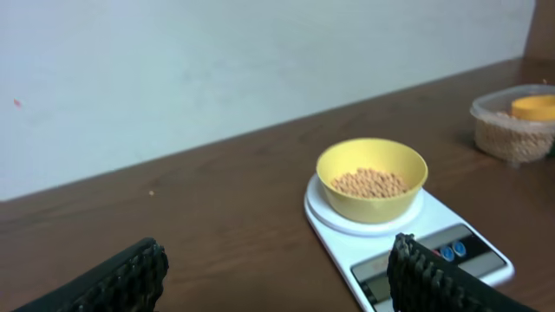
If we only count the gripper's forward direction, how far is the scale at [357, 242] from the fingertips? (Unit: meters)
0.160 meters.
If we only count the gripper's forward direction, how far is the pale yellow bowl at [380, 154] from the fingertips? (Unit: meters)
0.255 meters.
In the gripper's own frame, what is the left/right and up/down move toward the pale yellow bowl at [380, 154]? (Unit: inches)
Right 5.1 inches; down 3.3 inches.
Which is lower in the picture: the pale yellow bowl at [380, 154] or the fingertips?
The fingertips.
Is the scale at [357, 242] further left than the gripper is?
No.
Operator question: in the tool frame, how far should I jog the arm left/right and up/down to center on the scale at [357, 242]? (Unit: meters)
Right 0.084 meters; down 0.143 meters.
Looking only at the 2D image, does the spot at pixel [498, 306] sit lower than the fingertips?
Yes.
